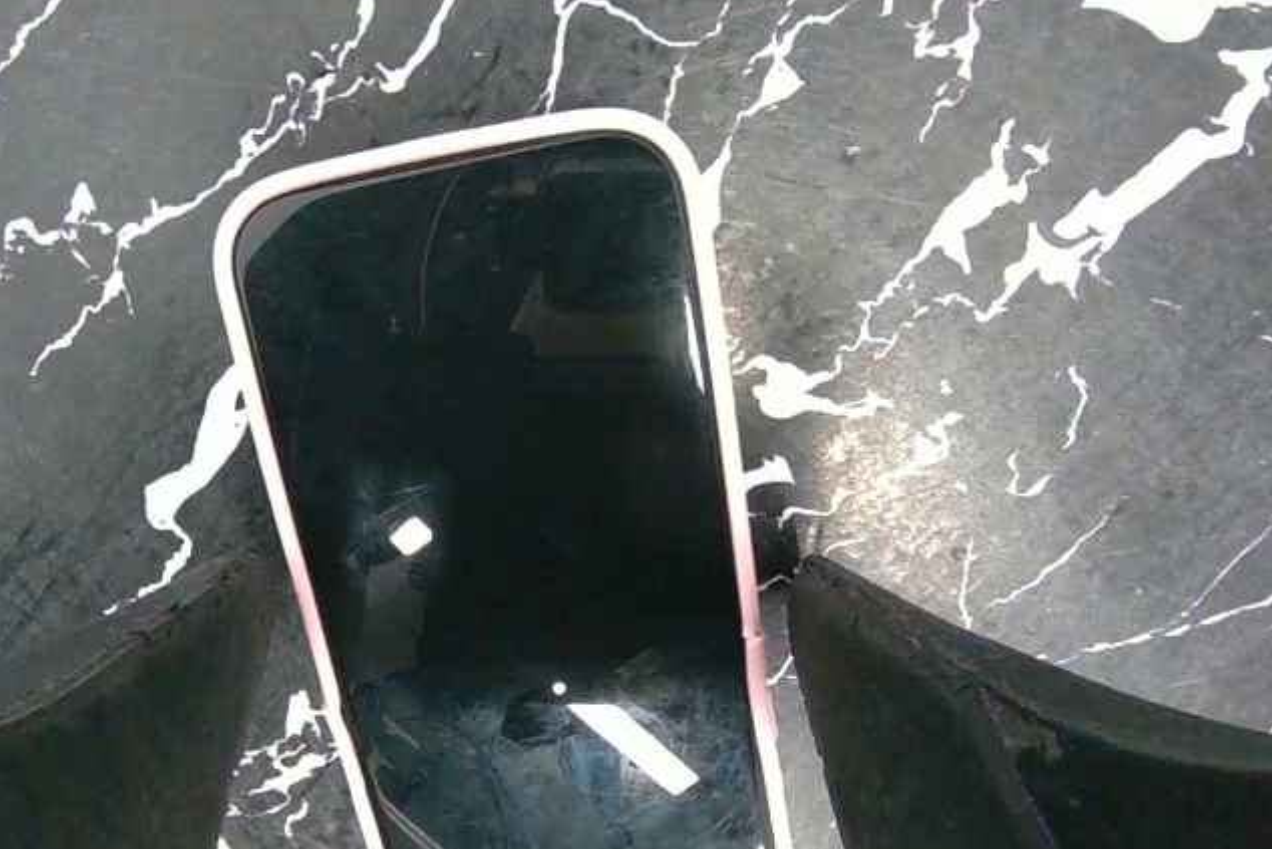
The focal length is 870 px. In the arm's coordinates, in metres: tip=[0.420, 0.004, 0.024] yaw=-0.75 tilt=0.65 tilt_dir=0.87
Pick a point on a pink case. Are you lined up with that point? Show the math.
Pink case: pixel (510, 504)
Where the gripper would land if lowered vertically: (526, 575)
Offset right in the picture: about -0.002 m
Offset up in the picture: about 0.014 m
Picture right, in the arm's axes = (cos(yaw), sin(yaw)) = (cos(-0.75), sin(-0.75)) = (0.732, -0.682)
Picture up, in the arm's axes = (-sin(yaw), cos(yaw)) = (0.682, 0.732)
Move = offset right * picture right + offset up * picture up = -0.002 * (0.732, -0.682) + 0.014 * (0.682, 0.732) = (0.008, 0.012) m
Goal = tip + move = (0.420, 0.004) + (0.008, 0.012) = (0.428, 0.016) m
Distance to move = sqrt(0.008^2 + 0.012^2) = 0.014 m
Lined up (within 0.02 m)? 0.014 < 0.02, so yes
